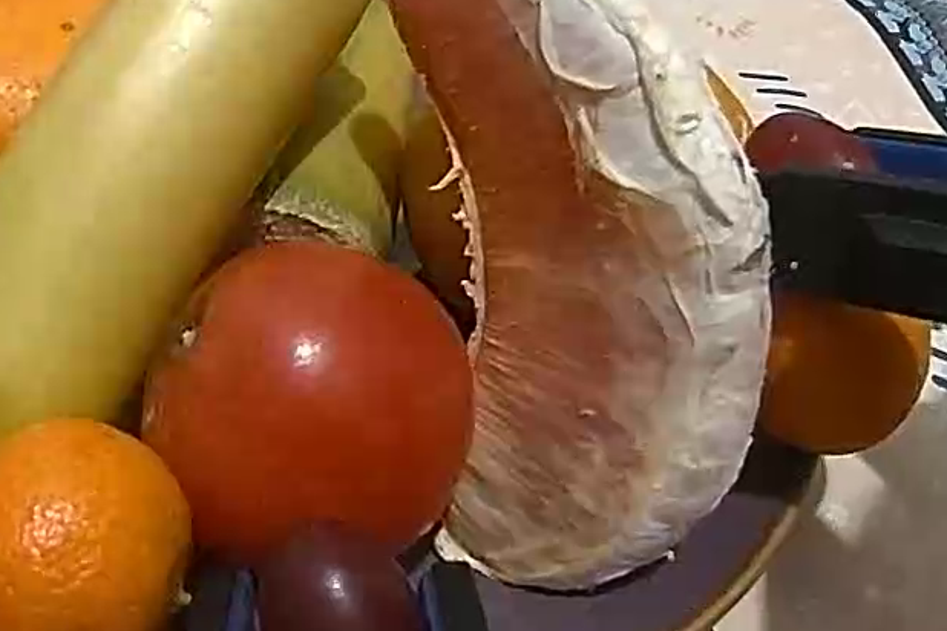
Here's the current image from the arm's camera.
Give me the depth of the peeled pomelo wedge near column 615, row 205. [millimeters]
approx. 116 mm
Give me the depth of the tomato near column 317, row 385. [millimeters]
approx. 121 mm
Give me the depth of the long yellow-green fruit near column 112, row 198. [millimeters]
approx. 128 mm
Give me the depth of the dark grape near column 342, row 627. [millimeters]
approx. 108 mm
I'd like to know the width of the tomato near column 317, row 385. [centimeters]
approx. 4.5 cm
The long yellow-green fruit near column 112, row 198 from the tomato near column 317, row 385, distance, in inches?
approx. 1.5 in
